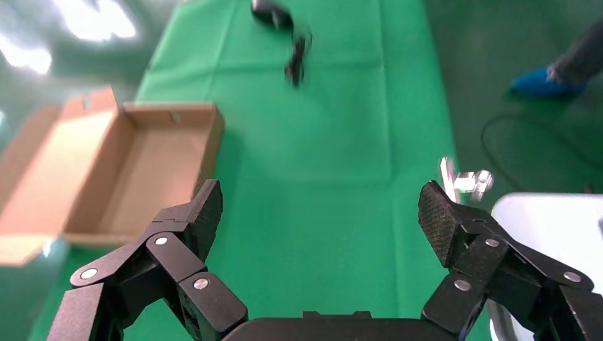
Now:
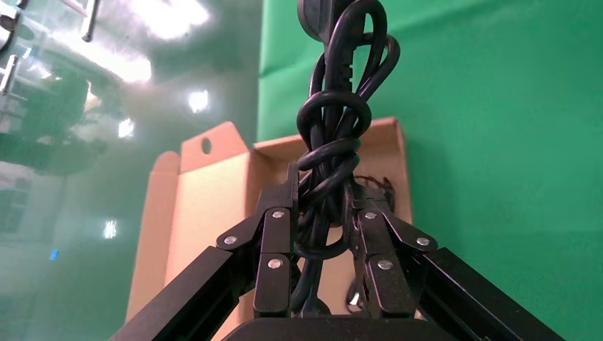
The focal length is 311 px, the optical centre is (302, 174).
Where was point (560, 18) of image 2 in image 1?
[320, 82]
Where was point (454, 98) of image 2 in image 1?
[259, 109]
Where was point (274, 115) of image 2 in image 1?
[149, 97]
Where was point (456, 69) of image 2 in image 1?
[265, 95]
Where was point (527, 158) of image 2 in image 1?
[282, 146]
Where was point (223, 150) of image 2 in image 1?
[98, 108]
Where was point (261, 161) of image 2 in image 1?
[127, 121]
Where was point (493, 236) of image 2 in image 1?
[253, 184]
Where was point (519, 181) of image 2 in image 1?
[275, 157]
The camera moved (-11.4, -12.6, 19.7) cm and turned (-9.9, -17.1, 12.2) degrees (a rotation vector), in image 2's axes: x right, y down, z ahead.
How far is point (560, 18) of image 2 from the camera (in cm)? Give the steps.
Same point in image 1: (320, 82)
Lens distortion: small
Without the rotation = (320, 82) rotated by (9.9, 17.1, -12.2) degrees = (393, 0)
Parallax in x = 393 − 560 = -167 px
Pixels from centre = 393 − 302 = 91 px
Depth = (focal length × move right − pixels from centre × move ahead) ÷ parallax = (311 × (-11.4) − 91 × 19.7) ÷ (-167) = (-3545.4 − 1792.7) ÷ (-167) = -5338.1 ÷ (-167) = 32.0 cm
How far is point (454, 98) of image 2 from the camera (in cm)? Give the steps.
Same point in image 1: (259, 109)
Lens distortion: small
Without the rotation = (259, 109) rotated by (9.9, 17.1, -12.2) degrees = (333, 52)
Parallax in x = 333 − 454 = -121 px
Pixels from centre = 333 − 302 = 31 px
Depth = (focal length × move right − pixels from centre × move ahead) ÷ parallax = (311 × (-11.4) − 31 × 19.7) ÷ (-121) = (-3545.4 − 610.7) ÷ (-121) = -4156.1 ÷ (-121) = 34.3 cm
